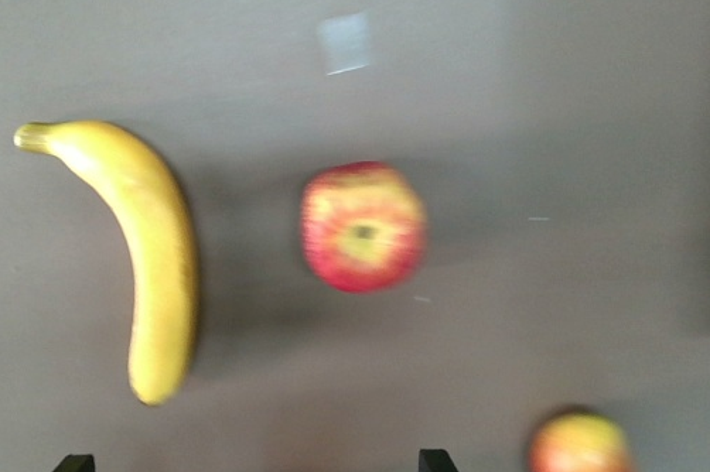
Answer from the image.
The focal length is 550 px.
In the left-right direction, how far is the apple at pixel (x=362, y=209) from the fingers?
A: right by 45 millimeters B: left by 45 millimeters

A: right by 45 millimeters

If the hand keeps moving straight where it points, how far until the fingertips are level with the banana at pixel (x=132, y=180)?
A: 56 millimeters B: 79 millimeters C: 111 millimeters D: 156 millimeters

D: 156 millimeters

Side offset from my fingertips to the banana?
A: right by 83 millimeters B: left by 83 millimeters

B: left by 83 millimeters

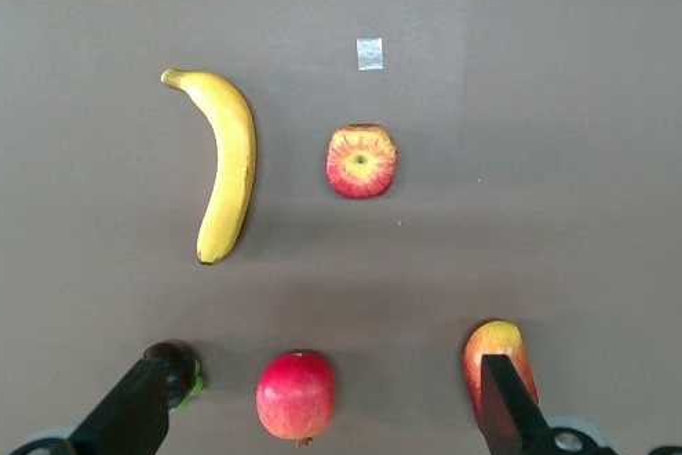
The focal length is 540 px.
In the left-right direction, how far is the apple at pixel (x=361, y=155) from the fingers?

right by 10 millimeters

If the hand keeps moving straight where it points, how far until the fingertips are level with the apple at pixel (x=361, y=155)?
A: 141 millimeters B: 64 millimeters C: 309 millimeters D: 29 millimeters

C: 309 millimeters

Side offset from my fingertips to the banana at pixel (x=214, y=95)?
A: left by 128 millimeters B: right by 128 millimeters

A: left by 128 millimeters

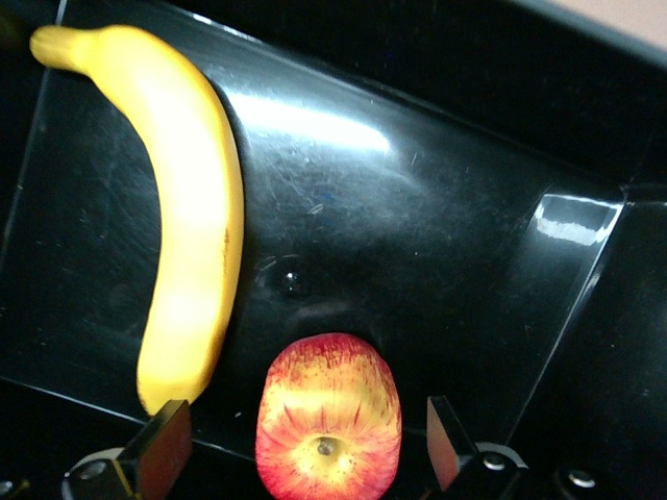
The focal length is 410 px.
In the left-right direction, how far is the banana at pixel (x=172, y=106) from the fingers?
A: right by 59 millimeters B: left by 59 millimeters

B: left by 59 millimeters

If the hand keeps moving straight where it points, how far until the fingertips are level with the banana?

15 millimeters

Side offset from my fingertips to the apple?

right by 7 millimeters

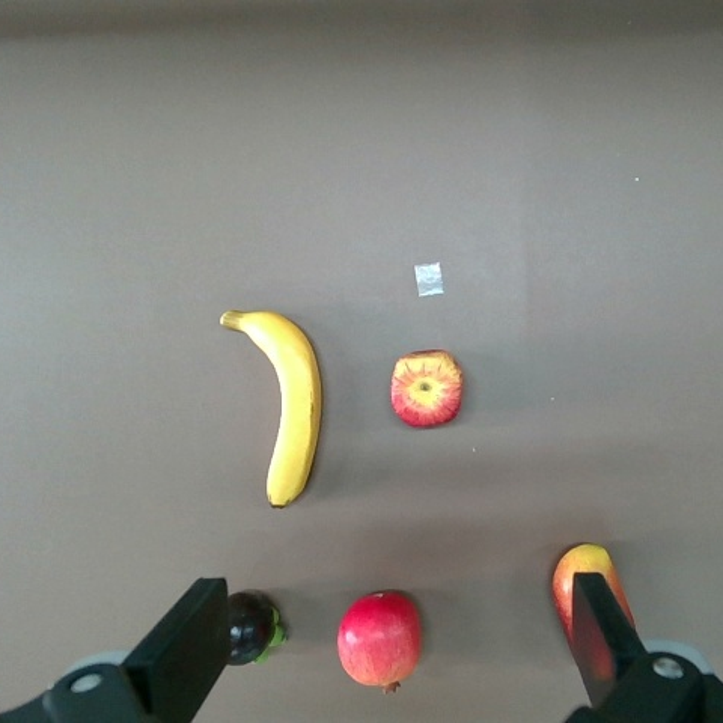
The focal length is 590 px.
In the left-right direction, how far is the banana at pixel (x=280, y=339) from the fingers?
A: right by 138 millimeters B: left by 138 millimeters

B: left by 138 millimeters

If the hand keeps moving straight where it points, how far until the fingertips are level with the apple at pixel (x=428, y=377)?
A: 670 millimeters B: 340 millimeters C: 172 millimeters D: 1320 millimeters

B: 340 millimeters

